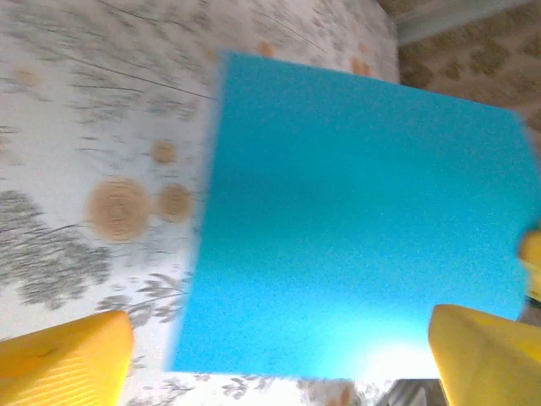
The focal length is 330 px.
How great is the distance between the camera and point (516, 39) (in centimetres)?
62.4

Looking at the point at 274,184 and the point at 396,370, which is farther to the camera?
the point at 396,370

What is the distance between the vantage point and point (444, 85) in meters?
0.703

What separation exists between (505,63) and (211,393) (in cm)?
75.6

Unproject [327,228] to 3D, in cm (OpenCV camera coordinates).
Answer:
(2.6, 1.2, 15.6)

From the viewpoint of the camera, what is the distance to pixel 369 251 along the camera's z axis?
161 mm

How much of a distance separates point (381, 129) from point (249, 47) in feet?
0.679

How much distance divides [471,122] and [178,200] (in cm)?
20.4

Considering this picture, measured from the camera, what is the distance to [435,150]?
0.179 meters

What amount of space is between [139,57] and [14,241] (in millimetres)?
144

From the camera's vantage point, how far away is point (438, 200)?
17.3cm

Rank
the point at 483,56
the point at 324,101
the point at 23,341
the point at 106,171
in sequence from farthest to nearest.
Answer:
1. the point at 483,56
2. the point at 106,171
3. the point at 324,101
4. the point at 23,341

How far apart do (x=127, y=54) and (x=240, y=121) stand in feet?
0.412

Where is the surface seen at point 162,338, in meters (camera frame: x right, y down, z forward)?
(-0.079, 0.097, 0.235)

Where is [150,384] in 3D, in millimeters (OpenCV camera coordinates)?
(-84, 125, 225)

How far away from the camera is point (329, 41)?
0.460 meters

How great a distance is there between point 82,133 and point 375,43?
0.567 metres

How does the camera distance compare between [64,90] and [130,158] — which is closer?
[64,90]

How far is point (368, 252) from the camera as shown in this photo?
161 millimetres

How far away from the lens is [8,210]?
170 mm

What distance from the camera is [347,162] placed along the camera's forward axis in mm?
164

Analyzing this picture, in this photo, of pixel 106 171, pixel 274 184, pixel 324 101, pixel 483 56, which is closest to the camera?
pixel 274 184

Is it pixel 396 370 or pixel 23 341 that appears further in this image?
pixel 396 370
